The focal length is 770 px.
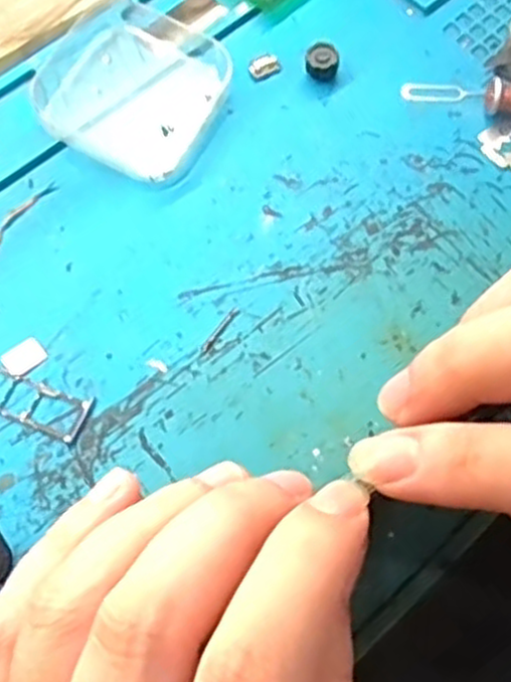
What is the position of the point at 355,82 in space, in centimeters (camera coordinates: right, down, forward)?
(4.1, -10.4, 31.4)

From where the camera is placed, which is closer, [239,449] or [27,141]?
[239,449]

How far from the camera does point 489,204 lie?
29.1 centimetres

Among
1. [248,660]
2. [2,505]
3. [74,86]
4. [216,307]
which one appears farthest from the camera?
[74,86]

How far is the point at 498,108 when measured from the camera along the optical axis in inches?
11.80

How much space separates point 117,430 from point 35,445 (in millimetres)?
27

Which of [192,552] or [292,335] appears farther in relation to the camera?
[292,335]

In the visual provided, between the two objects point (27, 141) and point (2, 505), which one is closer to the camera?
point (2, 505)

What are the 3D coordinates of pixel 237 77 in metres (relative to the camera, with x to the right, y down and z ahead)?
(-0.007, -0.105, 0.311)

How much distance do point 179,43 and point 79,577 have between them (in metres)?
0.231

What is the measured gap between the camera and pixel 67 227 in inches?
11.33

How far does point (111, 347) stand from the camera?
10.62 inches

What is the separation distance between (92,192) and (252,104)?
73mm

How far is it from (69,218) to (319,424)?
4.73 inches

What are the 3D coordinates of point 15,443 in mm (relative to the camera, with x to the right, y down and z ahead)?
(-79, 34, 256)

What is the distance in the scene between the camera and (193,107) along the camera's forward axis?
0.305 metres

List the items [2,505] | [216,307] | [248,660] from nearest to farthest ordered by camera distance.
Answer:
[248,660] < [2,505] < [216,307]

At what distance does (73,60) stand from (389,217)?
14.0cm

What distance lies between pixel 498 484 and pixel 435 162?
0.595 feet

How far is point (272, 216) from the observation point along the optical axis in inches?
11.38

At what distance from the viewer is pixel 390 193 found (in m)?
0.293

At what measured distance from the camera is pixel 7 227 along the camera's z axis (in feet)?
0.944

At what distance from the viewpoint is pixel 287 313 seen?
27.4 centimetres
